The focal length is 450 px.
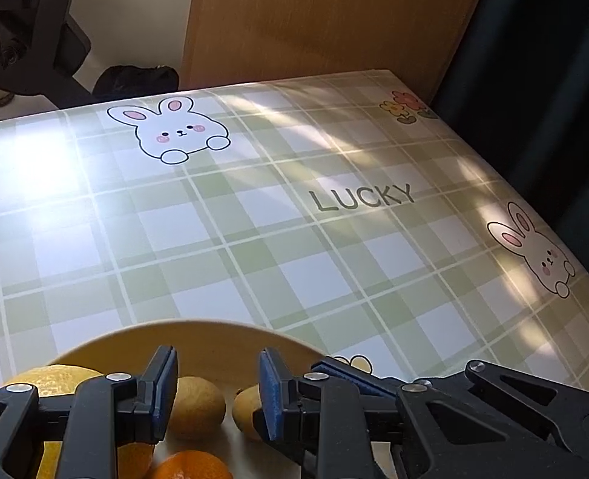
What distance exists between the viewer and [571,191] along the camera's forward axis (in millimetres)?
414

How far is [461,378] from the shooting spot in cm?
17.5

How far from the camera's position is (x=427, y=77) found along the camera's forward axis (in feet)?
1.728

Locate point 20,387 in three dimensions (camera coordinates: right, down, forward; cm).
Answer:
(-5.8, 3.2, 8.0)

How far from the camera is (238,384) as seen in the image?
19.9 cm

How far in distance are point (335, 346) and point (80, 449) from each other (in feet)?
0.603

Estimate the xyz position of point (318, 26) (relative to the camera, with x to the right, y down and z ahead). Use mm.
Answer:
(34, -239, 475)

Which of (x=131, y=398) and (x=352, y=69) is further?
(x=352, y=69)

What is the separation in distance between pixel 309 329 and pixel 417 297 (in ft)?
0.264

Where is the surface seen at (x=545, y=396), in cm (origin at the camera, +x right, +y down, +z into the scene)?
(10.8, 6.3, 16.0)

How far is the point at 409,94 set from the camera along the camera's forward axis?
0.484 meters

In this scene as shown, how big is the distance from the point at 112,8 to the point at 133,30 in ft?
0.313

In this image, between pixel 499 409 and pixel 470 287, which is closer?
pixel 499 409

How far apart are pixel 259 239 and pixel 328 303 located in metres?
0.057

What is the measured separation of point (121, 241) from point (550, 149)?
0.448 metres

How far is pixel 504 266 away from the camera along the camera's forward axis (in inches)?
12.86

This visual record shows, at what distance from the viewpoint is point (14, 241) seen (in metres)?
0.220

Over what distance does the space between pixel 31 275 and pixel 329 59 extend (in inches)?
16.51

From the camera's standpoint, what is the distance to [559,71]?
15.99 inches

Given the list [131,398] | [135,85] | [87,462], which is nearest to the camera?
[87,462]

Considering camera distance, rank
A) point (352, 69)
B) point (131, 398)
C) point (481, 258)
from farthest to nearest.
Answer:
point (352, 69), point (481, 258), point (131, 398)

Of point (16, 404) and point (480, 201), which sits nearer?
point (16, 404)

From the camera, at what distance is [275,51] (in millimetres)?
497
